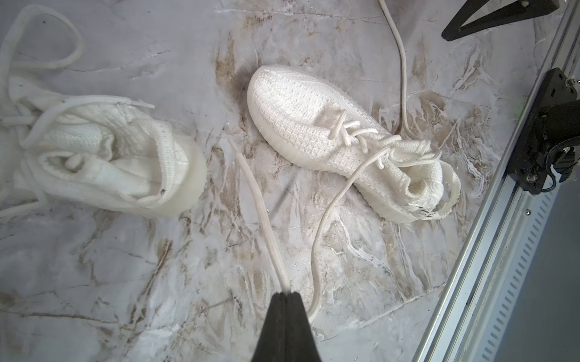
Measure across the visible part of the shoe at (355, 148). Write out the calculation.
Real span ≈ 22.7 cm
Endpoints: (248, 86), (452, 206)
Span in pixels = √((452 - 248)² + (206 - 86)²) = 237 px
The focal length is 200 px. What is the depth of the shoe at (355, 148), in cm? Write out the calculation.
Depth = focal length × real span / span in pixels = 200 × 22.7 / 237 = 19.2 cm
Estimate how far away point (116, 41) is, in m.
0.19
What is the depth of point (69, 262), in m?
0.18
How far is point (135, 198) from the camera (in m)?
0.14
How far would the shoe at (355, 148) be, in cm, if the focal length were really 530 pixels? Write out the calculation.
Depth = focal length × real span / span in pixels = 530 × 22.7 / 237 = 50.8 cm
